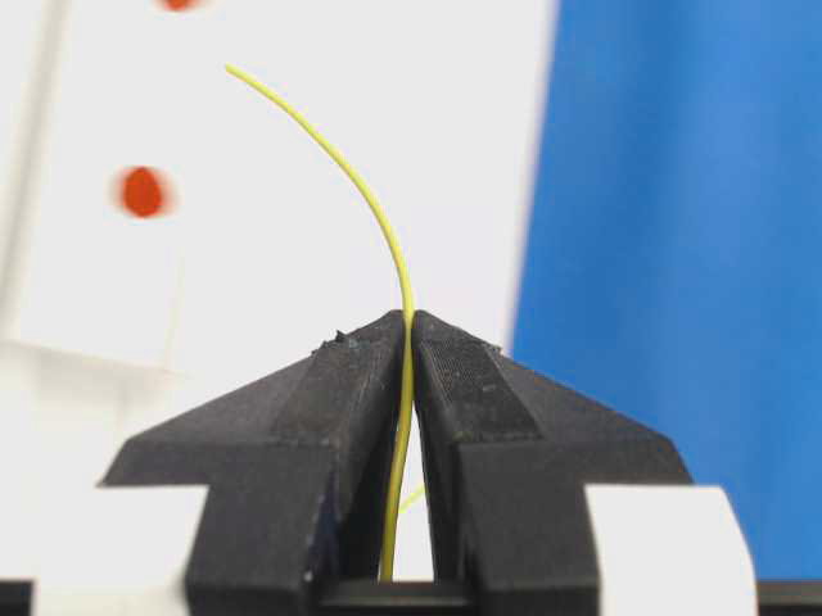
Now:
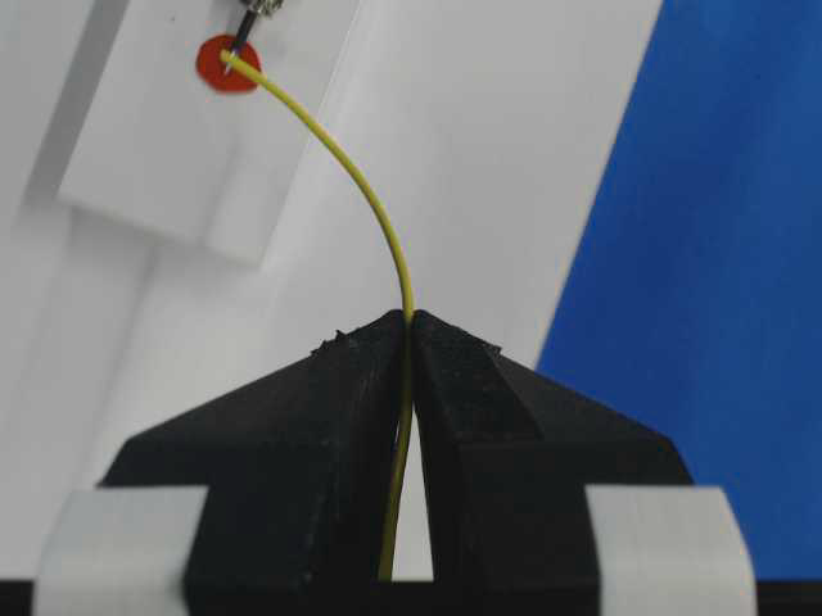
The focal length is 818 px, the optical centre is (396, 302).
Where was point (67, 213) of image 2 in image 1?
[22, 353]
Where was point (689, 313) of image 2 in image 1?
[637, 353]
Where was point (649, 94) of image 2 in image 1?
[561, 150]
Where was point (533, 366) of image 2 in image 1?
hidden
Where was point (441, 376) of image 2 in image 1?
on the gripper
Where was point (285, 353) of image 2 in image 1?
hidden
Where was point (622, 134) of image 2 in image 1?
[541, 192]
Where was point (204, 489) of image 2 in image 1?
on the gripper
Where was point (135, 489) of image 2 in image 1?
on the gripper
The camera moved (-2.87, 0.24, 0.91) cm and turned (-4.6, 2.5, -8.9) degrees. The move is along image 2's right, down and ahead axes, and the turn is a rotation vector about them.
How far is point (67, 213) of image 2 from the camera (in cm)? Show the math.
Match in image 1: (22, 353)
Lens distortion: small
With the camera's turn undone = (22, 353) rotated by (4.6, -2.5, 8.9) degrees = (-21, 225)
Disparity in x = -21 - 67 = -88 px
Pixels from centre = -21 - 396 = -417 px
Depth = (focal length * move right - pixels from centre * move ahead) / disparity = (818 * (-2.87) - (-417) * 0.91) / (-88) = (-2347.66 - (-379.47)) / (-88) = -1968.19 / (-88) = 22.4 cm
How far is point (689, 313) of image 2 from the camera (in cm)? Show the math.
Match in image 1: (637, 353)
Lens distortion: small
With the camera's turn undone = (637, 353) rotated by (4.6, -2.5, 8.9) degrees = (592, 321)
Disparity in x = 592 - 689 = -97 px
Pixels from centre = 592 - 396 = 196 px
Depth = (focal length * move right - pixels from centre * move ahead) / disparity = (818 * (-2.87) - 196 * 0.91) / (-97) = (-2347.66 - 178.36) / (-97) = -2526.02 / (-97) = 26.0 cm
